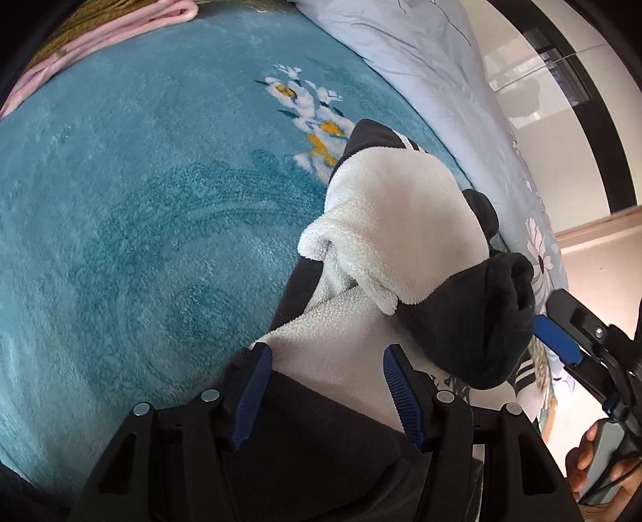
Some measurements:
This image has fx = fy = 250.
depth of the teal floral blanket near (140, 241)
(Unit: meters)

0.110 meters

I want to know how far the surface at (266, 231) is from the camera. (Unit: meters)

0.150 meters

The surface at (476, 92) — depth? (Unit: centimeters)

42.3 centimeters

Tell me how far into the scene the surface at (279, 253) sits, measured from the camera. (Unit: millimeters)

152 millimeters

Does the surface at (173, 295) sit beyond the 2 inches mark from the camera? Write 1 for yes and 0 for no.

1

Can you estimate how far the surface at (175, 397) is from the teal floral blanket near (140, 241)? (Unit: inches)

3.4 inches

